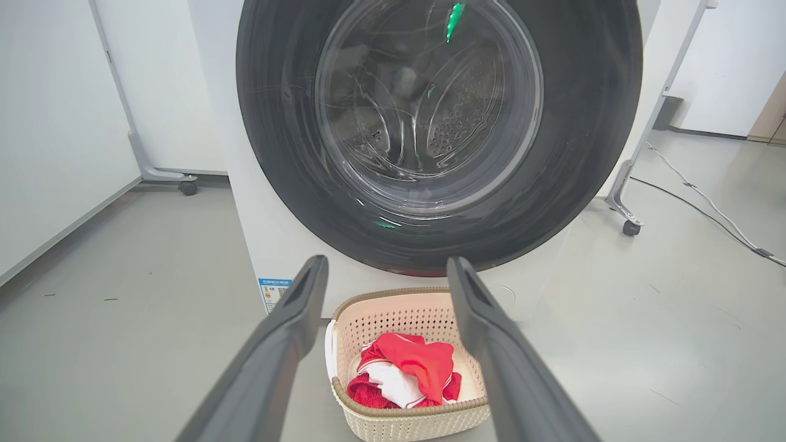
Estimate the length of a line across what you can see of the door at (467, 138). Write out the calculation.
Physical span: about 46.5 cm
Edges: (249, 138), (626, 138)
Span in the image = 626 - 249 = 377 px
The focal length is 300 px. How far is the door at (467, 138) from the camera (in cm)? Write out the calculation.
Distance from the camera = focal length * physical span / span in the image = 300 * 46.5 / 377 = 37.0 cm
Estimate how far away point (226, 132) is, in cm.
42.3
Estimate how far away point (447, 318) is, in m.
0.605
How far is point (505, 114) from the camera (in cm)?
43.0
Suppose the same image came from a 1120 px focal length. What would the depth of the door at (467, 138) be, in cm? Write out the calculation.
Distance from the camera = focal length * physical span / span in the image = 1120 * 46.5 / 377 = 138.1 cm
